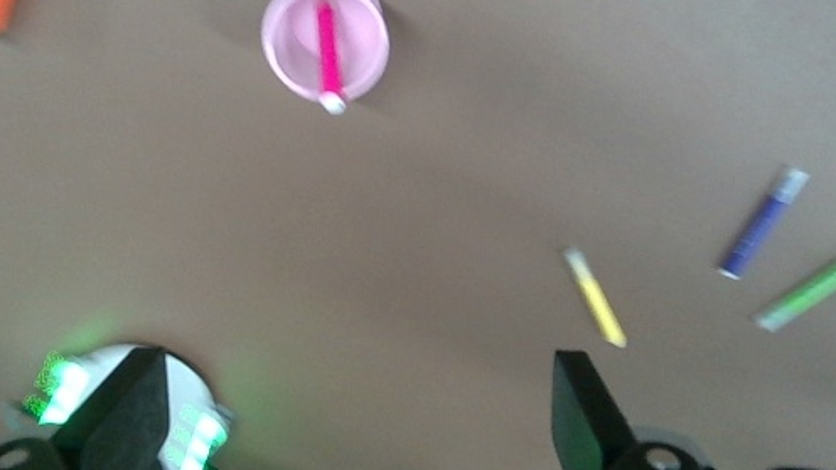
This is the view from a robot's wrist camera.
**Question:** Q: in the gripper's frame, how should the end effector translate to align with the pink marker at column 332, row 91?
**Answer:** left: 4.2 cm, then up: 7.3 cm

**Question:** Does the pink cup at column 366, row 58 lie closer than 51 cm to the tips of the claw? Answer yes or no.
**Answer:** yes

**Question:** What forward advance puts the fingertips level with the pink marker at column 332, row 91?
**Answer:** 32.9 cm

